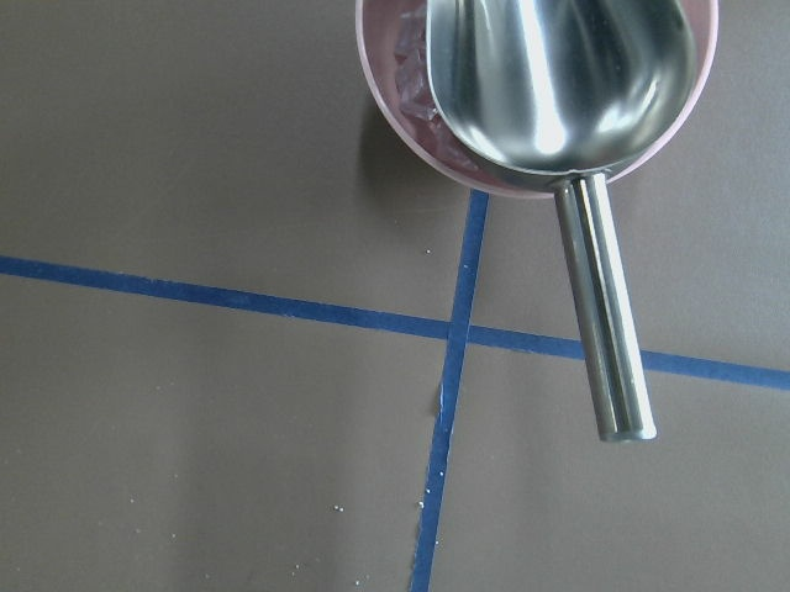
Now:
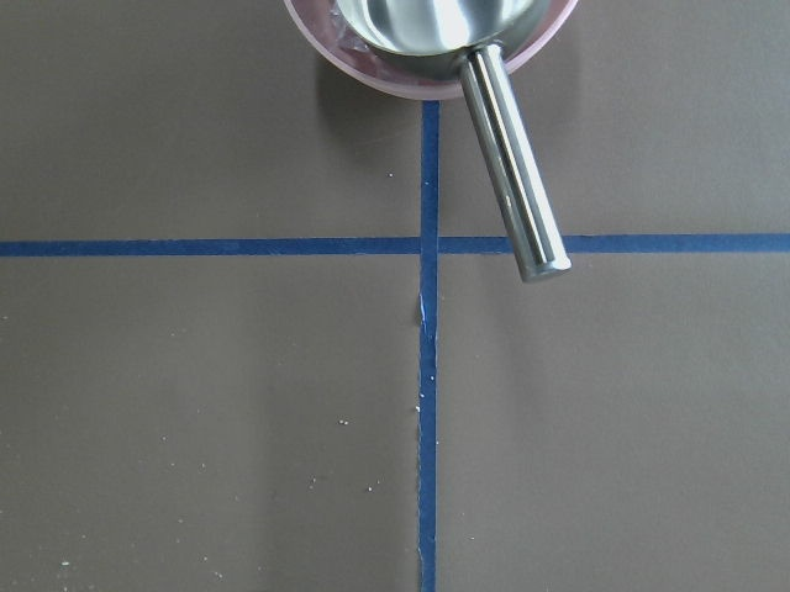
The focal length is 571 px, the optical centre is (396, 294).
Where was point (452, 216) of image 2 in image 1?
[487, 305]
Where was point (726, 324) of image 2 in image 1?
[744, 458]
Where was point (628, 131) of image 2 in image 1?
[680, 248]
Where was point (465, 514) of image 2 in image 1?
out of view
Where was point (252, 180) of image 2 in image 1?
[274, 231]
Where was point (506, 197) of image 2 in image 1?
[598, 352]
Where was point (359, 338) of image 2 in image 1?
[369, 420]
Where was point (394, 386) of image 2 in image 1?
[399, 477]
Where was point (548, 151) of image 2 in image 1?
hidden
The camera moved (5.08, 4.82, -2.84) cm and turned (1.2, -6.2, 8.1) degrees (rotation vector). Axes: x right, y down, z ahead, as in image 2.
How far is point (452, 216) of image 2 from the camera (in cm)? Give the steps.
Match in image 1: (487, 305)
Lens distortion: small
Without the rotation = (487, 305) rotated by (-1.2, 6.2, -8.1) degrees = (553, 300)
Disparity in x = 553 − 452 = 101 px
Pixels from centre = 553 − 396 = 157 px
Depth = (focal length × move right − pixels from centre × move ahead) / disparity = (571 × 5.08 − 157 × (-2.84)) / 101 = (2900.68 − (-445.88)) / 101 = 3346.56 / 101 = 33.1 cm
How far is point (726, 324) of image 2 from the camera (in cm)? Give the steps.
Match in image 1: (744, 458)
Lens distortion: small
Without the rotation = (744, 458) rotated by (-1.2, 6.2, -8.1) degrees = (860, 425)
Disparity in x = 860 − 726 = 134 px
Pixels from centre = 860 − 396 = 464 px
Depth = (focal length × move right − pixels from centre × move ahead) / disparity = (571 × 5.08 − 464 × (-2.84)) / 134 = (2900.68 − (-1317.76)) / 134 = 4218.44 / 134 = 31.5 cm
